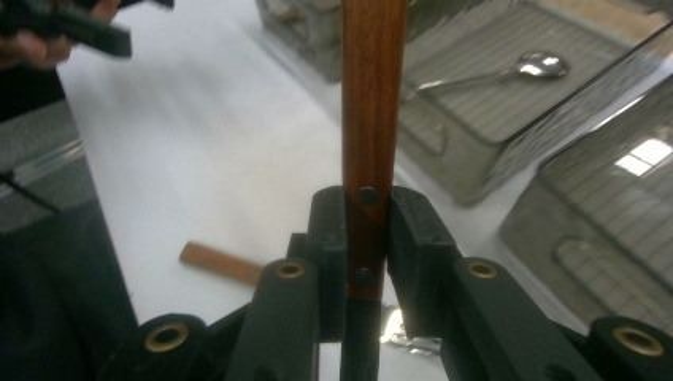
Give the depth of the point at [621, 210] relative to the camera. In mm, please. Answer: 246 millimeters
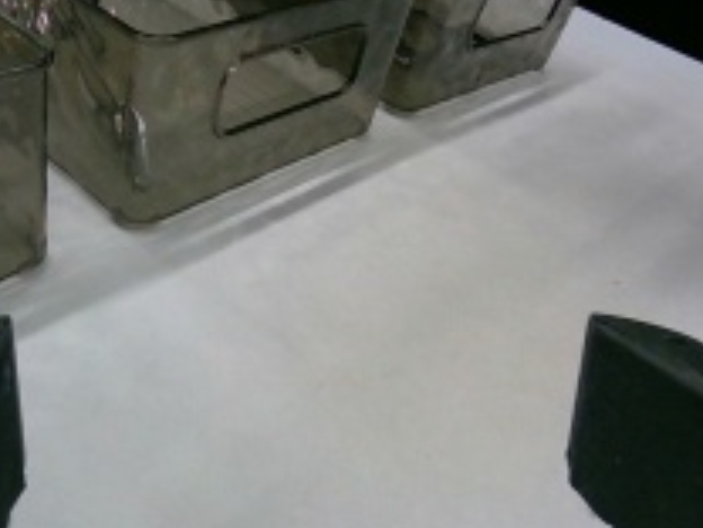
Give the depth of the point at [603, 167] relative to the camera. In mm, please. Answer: 405 millimeters
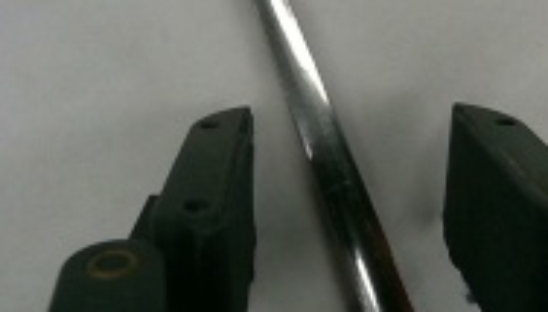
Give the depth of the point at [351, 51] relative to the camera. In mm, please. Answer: 110 millimeters
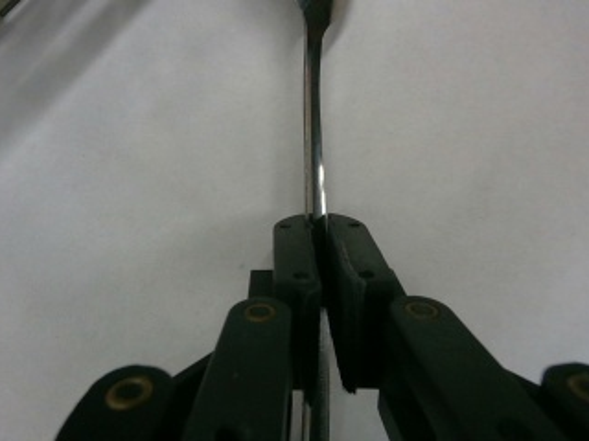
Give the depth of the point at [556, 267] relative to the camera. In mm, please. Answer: 121 millimeters
